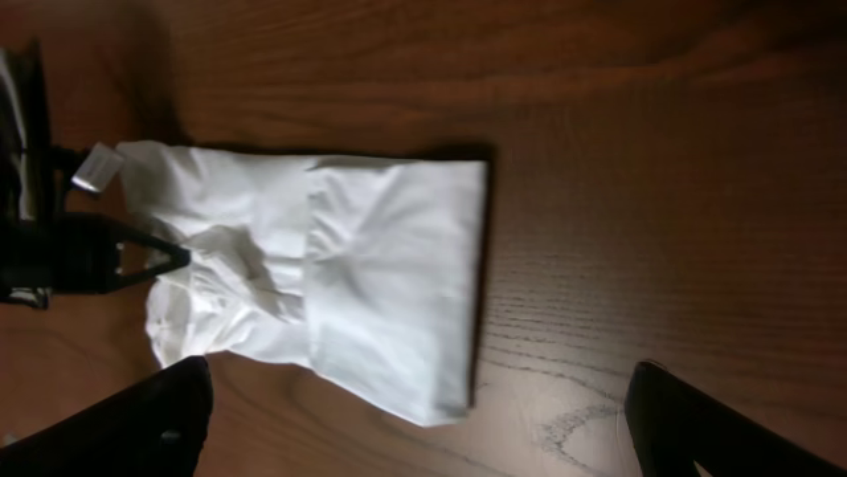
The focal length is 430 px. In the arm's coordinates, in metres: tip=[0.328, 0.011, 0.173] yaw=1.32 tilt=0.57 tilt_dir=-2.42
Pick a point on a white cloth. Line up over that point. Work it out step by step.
White cloth: at (324, 285)
Spot straight below the gripper: (565, 263)
Gap right in the image ≈ -0.173 m
Gap up in the image ≈ -0.031 m
Image right, in the arm's axes = (cos(yaw), sin(yaw)) = (cos(1.32), sin(1.32)) = (0.248, 0.969)
Image up, in the arm's axes = (-sin(yaw), cos(yaw)) = (-0.969, 0.248)
Move = gap right × image right + gap up × image up = -0.173 × (0.248, 0.969) + (-0.031) × (-0.969, 0.248) = (-0.013, -0.175) m
Target = tip + move = (0.328, 0.011) + (-0.013, -0.175) = (0.315, -0.164) m
Distance to move = √((-0.013)² + (-0.175)²) = 0.175 m
Already lined up (within 0.02 m)? 0.175 ≥ 0.02, so no
